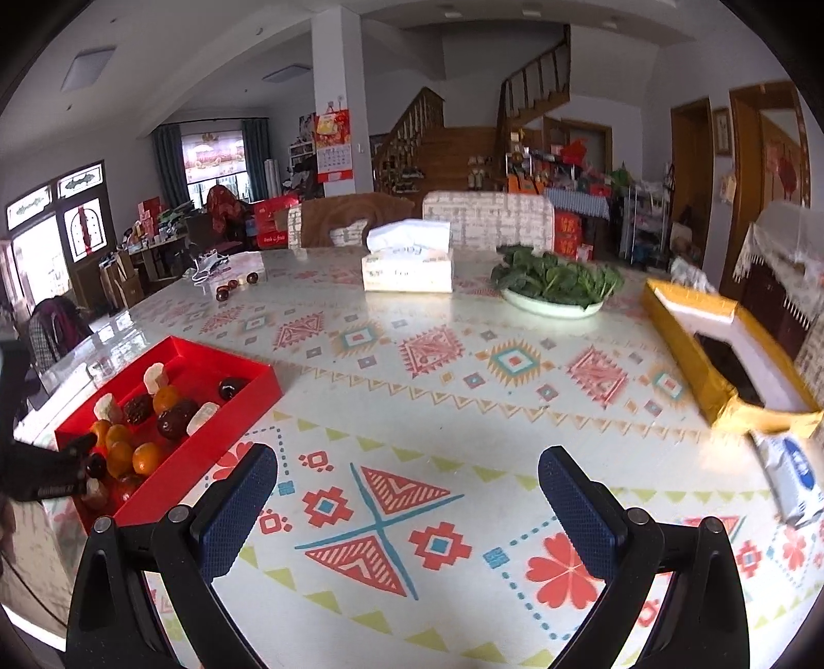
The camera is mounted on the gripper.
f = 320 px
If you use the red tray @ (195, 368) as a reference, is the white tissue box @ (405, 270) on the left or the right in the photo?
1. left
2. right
2. right
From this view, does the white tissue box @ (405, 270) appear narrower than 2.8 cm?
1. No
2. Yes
1. No
